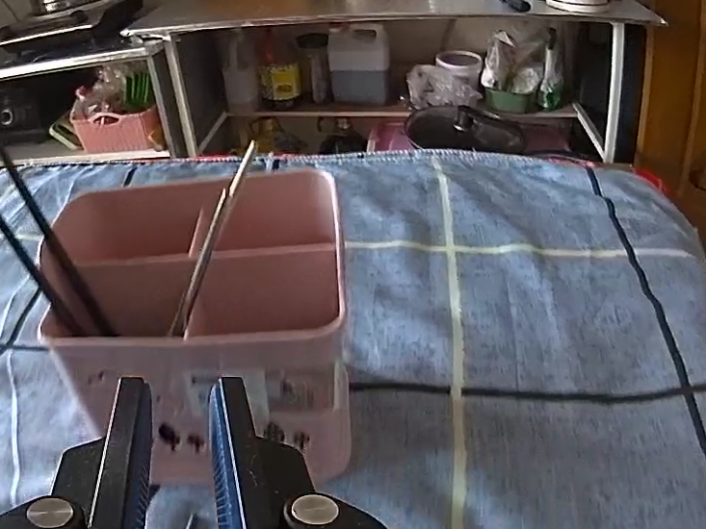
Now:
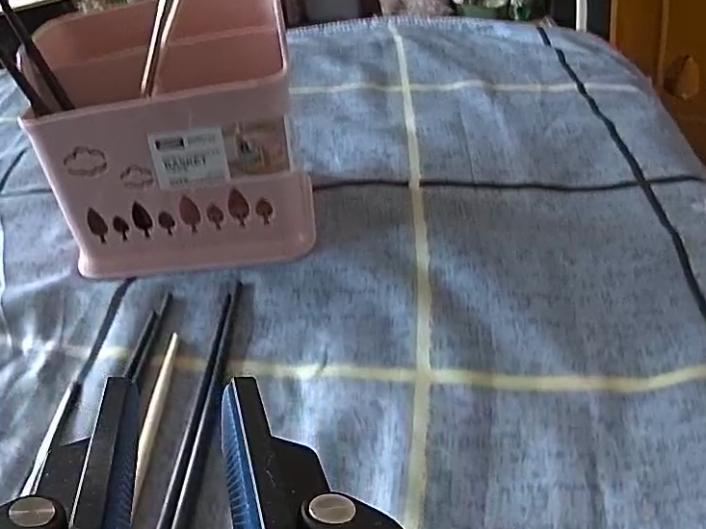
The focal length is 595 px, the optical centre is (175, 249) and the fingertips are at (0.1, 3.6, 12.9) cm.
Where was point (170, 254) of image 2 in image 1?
[197, 467]
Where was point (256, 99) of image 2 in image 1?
[307, 349]
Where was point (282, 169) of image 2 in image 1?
[326, 408]
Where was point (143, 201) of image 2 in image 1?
[171, 422]
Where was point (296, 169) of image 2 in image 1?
[339, 404]
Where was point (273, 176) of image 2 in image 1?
[315, 414]
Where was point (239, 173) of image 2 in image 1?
[279, 409]
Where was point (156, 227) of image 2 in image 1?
[184, 444]
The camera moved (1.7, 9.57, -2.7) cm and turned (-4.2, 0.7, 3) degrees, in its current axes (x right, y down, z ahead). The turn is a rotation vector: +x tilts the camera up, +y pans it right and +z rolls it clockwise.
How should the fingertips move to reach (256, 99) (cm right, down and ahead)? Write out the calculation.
Same point in image 1: (307, 349)
Lens distortion: small
Corrected for the turn = (307, 349) rotated by (4.2, -0.7, -3) degrees = (302, 298)
Disparity in y = 298 - 99 = 199 px
Pixels from centre = 298 - 249 = 49 px
Depth = (focal length × move down - pixels from centre × move ahead) / disparity = (595 × 9.57 - 49 × (-2.7)) / 199 = (5694.15 - (-132.3)) / 199 = 5826.45 / 199 = 29.3 cm
Right of the camera ≈ 4.1 cm
Down from the camera ≈ -7.6 cm
Offset = (right, down, depth) - fingertips = (4.1, -7.6, 29.3) - (0.1, 3.6, 12.9) = (4.0, -11.2, 16.4) cm
Between the fingers? no
